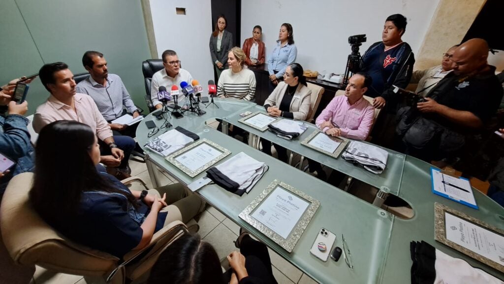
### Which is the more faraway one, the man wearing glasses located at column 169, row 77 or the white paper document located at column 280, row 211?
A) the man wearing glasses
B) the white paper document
A

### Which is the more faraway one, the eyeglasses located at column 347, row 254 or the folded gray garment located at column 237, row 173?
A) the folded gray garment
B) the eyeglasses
A

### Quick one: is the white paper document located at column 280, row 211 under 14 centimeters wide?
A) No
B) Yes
A

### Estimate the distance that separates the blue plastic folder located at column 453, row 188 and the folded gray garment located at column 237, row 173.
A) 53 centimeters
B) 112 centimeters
B

